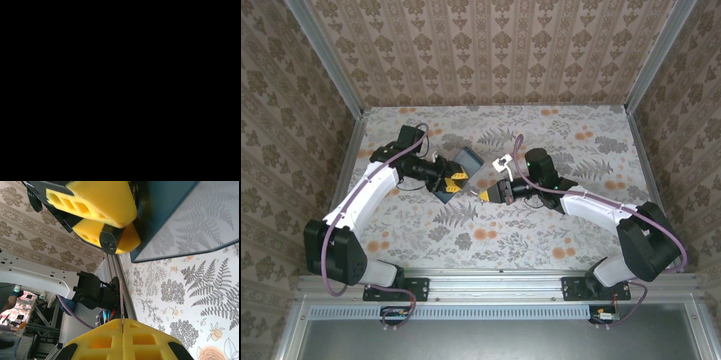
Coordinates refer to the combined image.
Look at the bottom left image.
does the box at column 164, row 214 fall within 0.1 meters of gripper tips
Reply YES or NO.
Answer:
YES
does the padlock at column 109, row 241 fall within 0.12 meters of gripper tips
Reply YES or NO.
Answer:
YES
